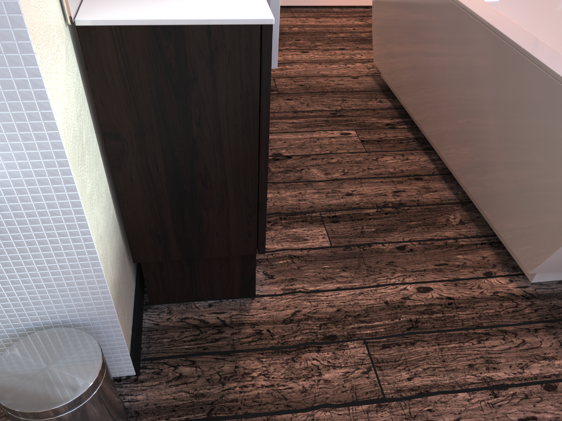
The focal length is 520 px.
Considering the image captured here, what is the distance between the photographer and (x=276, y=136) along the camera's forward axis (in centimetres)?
243

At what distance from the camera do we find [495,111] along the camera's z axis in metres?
1.70

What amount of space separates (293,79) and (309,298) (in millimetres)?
1663

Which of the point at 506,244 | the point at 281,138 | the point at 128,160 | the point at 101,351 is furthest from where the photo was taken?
the point at 281,138

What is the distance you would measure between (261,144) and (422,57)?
1311mm

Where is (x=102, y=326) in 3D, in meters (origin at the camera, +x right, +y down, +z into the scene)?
(-0.42, 0.27, 1.23)

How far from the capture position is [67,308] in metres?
1.16

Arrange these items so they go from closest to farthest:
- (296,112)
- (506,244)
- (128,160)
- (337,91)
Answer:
(128,160) → (506,244) → (296,112) → (337,91)

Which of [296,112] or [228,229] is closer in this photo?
[228,229]

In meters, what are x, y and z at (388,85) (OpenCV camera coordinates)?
(0.58, -0.68, 2.88)

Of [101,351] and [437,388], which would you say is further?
[437,388]

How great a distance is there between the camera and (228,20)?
1017mm

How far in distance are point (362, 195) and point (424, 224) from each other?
0.90ft

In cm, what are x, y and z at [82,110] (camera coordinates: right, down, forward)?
(-39, -20, 103)

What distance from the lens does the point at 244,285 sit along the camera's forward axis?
1587 millimetres

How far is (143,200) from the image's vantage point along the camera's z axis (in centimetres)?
128

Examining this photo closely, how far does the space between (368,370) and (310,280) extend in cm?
37

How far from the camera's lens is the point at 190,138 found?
1.18m

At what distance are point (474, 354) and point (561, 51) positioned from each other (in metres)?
1.61

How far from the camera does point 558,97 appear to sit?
4.58 feet

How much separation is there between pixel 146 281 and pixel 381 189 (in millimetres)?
1044

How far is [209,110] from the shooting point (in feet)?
3.73
